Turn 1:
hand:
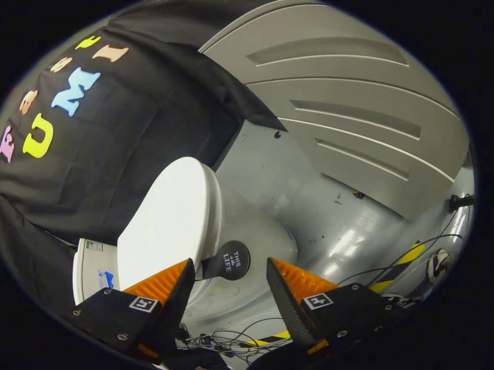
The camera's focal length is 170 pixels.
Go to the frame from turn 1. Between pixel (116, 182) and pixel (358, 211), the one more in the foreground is pixel (358, 211).
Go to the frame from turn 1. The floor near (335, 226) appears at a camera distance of 47.6 cm.
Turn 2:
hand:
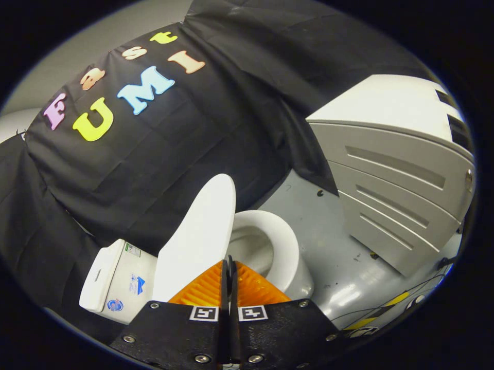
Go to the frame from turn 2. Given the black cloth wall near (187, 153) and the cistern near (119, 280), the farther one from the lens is the black cloth wall.
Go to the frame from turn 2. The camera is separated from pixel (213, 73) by 93.6 cm.
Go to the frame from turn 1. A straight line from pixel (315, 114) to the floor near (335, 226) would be 40.5 cm long.
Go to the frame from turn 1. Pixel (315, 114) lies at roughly 24.5 cm from the camera.
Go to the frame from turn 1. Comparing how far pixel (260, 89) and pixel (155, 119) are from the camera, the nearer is pixel (260, 89).
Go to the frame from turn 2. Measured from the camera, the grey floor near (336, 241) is 63.0 cm away.
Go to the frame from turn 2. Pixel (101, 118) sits 74.3 cm from the camera.
